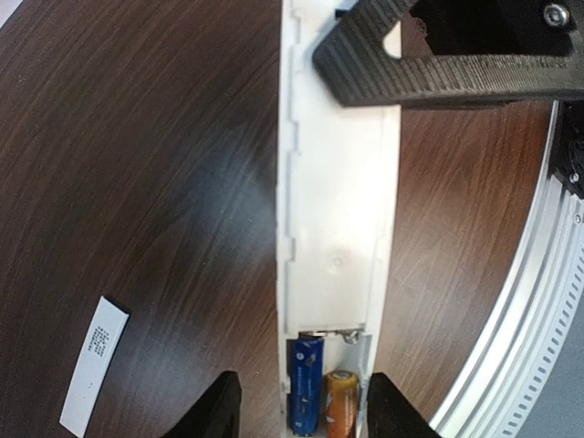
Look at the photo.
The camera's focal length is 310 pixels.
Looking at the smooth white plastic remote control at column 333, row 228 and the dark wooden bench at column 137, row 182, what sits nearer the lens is the smooth white plastic remote control.
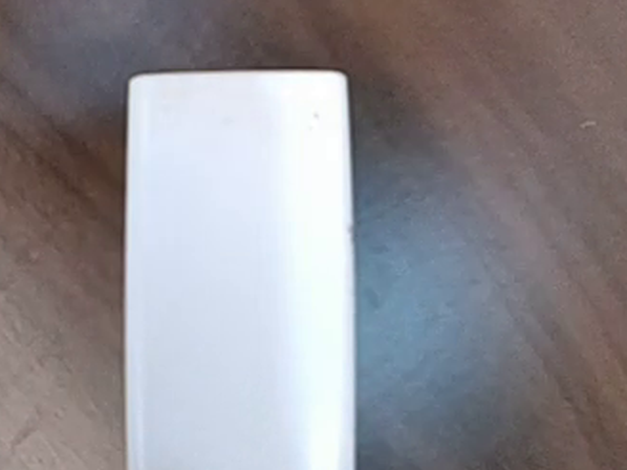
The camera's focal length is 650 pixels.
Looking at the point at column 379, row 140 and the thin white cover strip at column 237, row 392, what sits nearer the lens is the thin white cover strip at column 237, row 392.
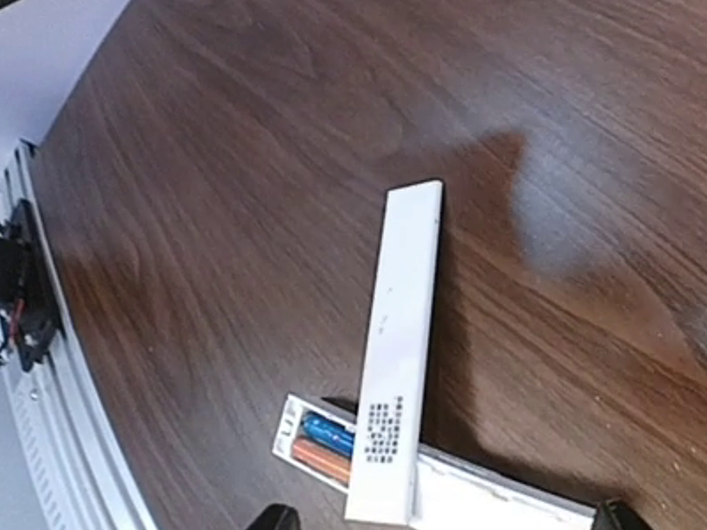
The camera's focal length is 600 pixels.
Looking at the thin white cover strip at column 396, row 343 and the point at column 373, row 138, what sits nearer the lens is the thin white cover strip at column 396, row 343.
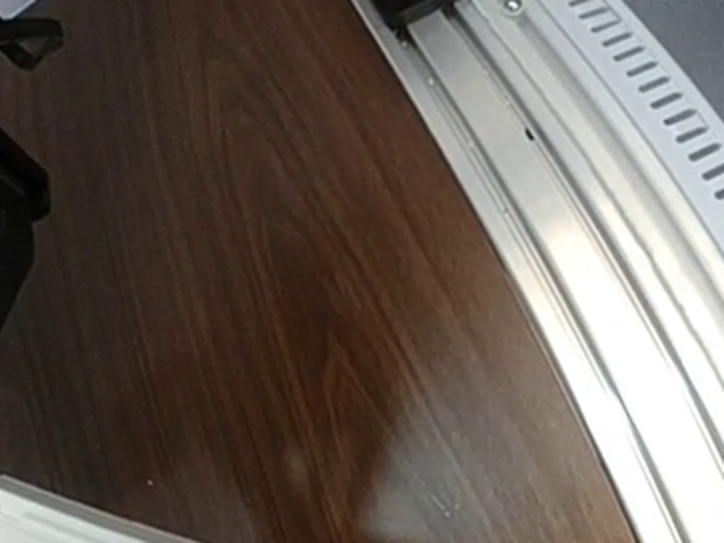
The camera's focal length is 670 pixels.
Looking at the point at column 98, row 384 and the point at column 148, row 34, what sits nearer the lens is the point at column 98, row 384.
